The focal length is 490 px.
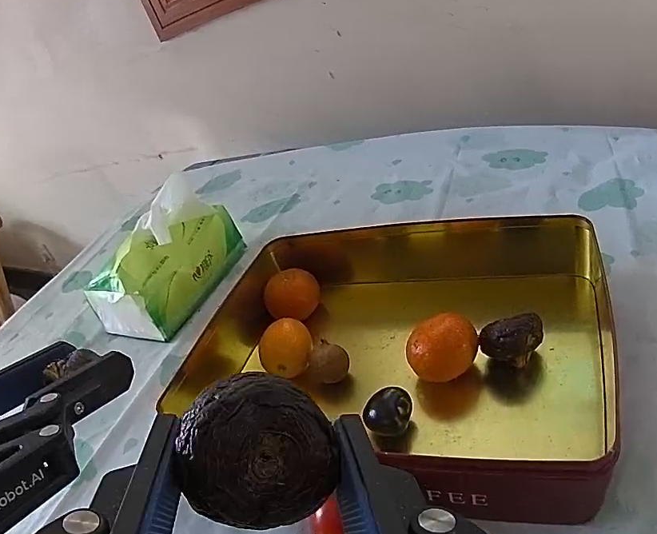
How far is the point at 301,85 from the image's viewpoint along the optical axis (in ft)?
2.568

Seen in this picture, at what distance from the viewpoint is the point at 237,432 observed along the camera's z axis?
0.101 metres

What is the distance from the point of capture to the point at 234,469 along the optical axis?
0.098 metres

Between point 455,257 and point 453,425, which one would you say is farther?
point 455,257

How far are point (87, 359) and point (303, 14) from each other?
2.189 feet

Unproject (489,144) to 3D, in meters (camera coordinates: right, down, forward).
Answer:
(0.178, -0.134, 0.508)

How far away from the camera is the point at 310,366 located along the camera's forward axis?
29.7 cm

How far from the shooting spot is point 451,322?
0.263 meters

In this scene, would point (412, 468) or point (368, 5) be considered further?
point (368, 5)

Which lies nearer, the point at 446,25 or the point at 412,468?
the point at 412,468

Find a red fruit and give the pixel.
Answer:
(328, 525)

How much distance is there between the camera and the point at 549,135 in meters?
0.485

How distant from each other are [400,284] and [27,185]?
67.89 inches

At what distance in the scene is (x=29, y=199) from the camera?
166.0 centimetres

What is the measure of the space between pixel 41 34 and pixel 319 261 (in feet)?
3.688

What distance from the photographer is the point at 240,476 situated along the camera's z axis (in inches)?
3.86

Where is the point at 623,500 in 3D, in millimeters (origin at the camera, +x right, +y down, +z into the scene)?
(140, 101, 178)

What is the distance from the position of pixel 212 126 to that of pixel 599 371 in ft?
2.849
